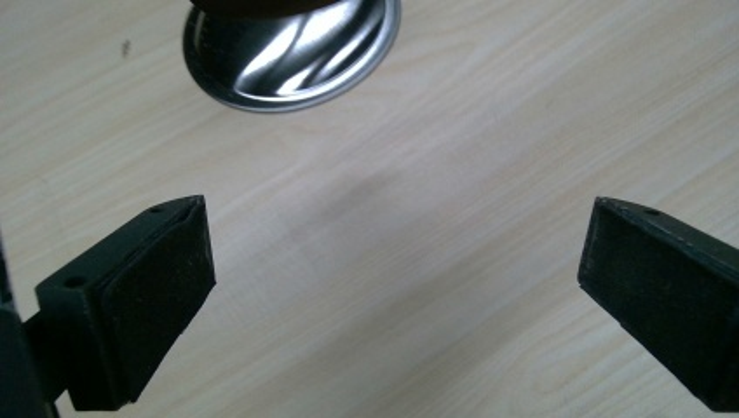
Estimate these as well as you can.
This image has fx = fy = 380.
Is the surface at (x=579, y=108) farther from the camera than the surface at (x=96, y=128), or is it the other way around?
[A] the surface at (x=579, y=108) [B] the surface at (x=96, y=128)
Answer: [B] the surface at (x=96, y=128)
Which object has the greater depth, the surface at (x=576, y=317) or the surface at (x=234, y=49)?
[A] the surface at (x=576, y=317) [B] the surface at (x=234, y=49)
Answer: [B] the surface at (x=234, y=49)
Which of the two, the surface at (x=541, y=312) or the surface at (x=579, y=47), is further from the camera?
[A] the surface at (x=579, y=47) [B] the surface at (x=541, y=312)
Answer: [A] the surface at (x=579, y=47)
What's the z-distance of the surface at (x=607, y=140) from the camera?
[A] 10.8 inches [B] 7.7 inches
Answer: [B] 7.7 inches
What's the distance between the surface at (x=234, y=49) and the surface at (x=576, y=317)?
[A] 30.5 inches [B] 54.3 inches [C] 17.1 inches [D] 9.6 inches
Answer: [D] 9.6 inches
